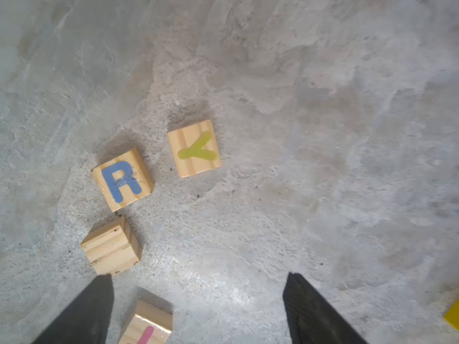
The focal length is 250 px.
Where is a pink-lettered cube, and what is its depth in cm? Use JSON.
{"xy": [145, 328], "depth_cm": 18.1}
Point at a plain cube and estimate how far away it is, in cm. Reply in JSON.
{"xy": [111, 245], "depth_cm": 17.0}
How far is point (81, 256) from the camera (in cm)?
18.5
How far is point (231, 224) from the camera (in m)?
0.188
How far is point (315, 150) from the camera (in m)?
0.184
